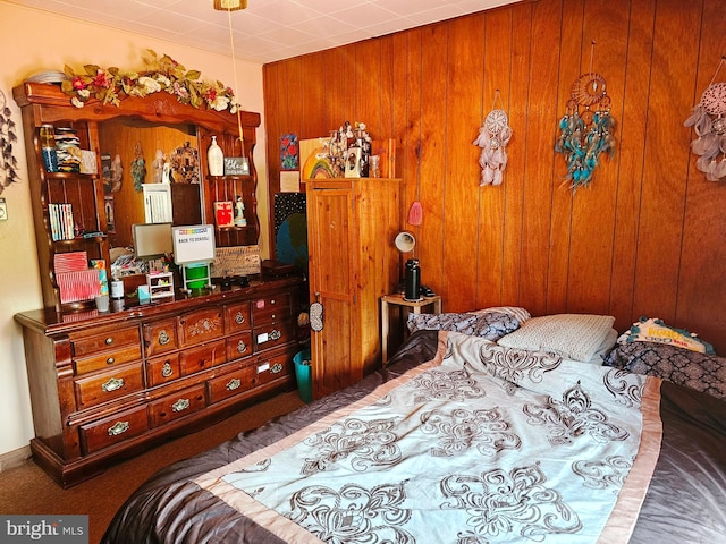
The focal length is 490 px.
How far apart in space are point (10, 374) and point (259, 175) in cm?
217

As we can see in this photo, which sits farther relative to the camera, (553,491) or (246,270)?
(246,270)

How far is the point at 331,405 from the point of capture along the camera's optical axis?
214cm

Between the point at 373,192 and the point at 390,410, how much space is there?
4.74ft

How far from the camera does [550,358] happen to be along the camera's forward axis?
2.25m

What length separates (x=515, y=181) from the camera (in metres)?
2.81

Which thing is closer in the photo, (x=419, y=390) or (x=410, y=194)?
(x=419, y=390)

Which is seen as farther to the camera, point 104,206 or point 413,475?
point 104,206

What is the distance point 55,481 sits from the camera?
8.65 feet

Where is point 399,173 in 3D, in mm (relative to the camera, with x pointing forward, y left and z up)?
(3297, -247, 657)

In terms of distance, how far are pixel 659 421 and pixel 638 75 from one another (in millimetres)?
1595

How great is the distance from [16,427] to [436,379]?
7.90 ft

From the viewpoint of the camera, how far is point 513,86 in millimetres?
2750

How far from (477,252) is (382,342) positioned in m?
0.82

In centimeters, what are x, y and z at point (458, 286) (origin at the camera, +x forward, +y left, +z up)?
(312, -61, -9)

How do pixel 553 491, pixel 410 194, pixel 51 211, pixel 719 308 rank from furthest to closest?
pixel 410 194 > pixel 51 211 > pixel 719 308 > pixel 553 491

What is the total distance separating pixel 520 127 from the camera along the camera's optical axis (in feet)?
9.04

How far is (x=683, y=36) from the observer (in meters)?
2.22

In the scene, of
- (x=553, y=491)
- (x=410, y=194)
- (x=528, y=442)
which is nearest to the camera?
(x=553, y=491)

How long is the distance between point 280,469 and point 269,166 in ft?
9.40

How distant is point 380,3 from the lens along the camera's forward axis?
2.68 meters

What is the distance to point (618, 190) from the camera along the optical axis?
2.47 m

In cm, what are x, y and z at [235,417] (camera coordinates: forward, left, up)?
(334, 87, -99)
